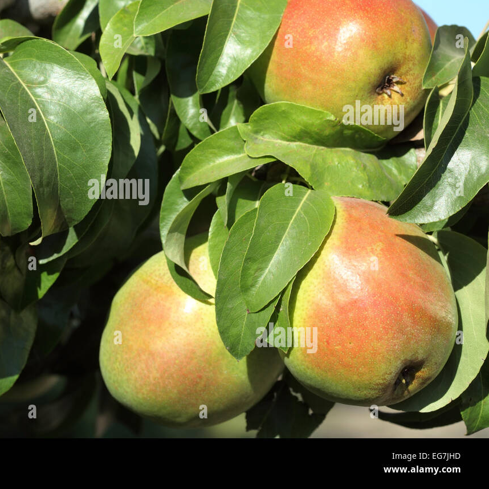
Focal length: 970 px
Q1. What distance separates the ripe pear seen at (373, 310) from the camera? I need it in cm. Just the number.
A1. 38.0

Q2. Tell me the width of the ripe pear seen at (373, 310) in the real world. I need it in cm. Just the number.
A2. 6.7

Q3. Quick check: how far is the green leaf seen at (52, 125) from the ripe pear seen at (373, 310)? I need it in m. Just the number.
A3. 0.147

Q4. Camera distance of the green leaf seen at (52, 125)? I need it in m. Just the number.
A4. 0.393

